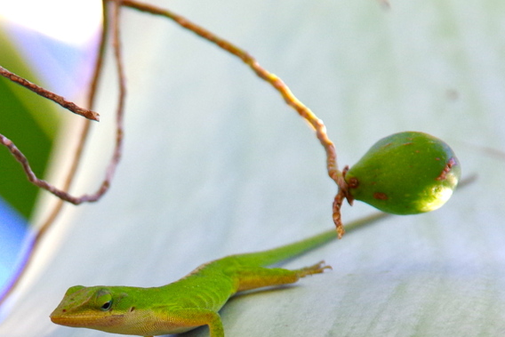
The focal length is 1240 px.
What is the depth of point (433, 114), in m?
0.314
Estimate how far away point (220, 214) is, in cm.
30.0
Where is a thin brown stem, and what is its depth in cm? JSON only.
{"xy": [201, 34], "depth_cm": 22.9}
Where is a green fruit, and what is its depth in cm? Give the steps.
Pixel: (405, 174)
Endpoints: (346, 181), (459, 166)
Apparent size = sqrt((459 - 346)**2 + (181 - 166)**2) = 114 px
Actual size ~ 2.2 cm
Depth = focal length * actual size / apparent size = 1240 * 2.2 / 114 = 23.9 cm
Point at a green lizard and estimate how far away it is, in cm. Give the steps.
Pixel: (188, 298)
Endpoints: (54, 323), (385, 213)
Apparent size = sqrt((385 - 54)**2 + (323 - 213)**2) = 349 px
Actual size ~ 9.1 cm
Depth = focal length * actual size / apparent size = 1240 * 9.1 / 349 = 32.3 cm
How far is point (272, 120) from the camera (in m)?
0.345
